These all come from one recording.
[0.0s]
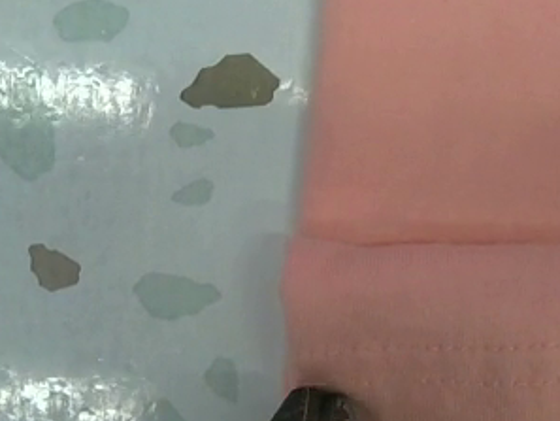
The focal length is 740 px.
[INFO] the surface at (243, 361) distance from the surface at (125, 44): 68 millimeters
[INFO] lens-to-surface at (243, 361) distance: 157 millimeters
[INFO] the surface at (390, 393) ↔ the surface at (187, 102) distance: 70 millimeters
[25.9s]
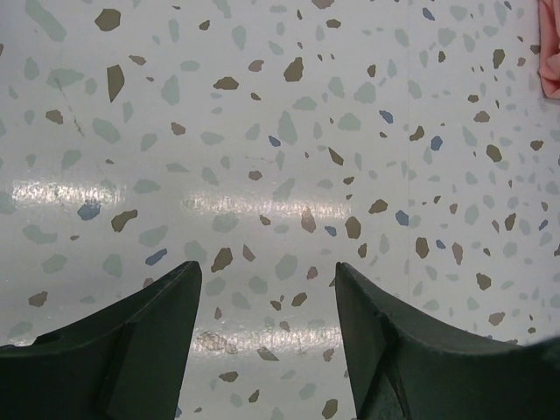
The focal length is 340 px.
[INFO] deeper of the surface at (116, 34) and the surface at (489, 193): The surface at (489, 193)
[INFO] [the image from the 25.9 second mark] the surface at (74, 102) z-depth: 229 millimeters
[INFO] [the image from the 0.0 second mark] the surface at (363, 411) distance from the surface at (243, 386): 29 millimeters
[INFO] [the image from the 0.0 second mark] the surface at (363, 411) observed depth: 141 millimeters
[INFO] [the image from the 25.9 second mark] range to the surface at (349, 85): 295 millimeters
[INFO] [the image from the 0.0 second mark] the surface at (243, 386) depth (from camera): 157 millimeters
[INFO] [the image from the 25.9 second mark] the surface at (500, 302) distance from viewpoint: 329 millimeters
